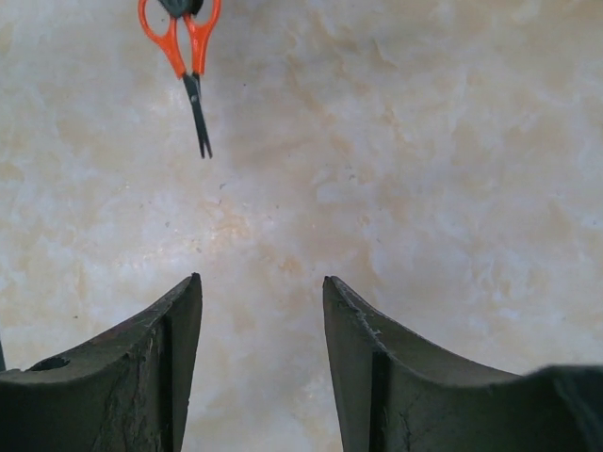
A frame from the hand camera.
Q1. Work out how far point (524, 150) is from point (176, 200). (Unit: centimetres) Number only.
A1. 23.8

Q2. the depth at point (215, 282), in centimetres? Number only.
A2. 27.2

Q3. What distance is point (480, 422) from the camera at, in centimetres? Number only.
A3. 4.9

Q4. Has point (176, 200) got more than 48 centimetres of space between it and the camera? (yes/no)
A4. No

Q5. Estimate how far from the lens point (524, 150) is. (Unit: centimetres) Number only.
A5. 28.3

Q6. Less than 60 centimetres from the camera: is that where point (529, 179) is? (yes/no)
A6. Yes

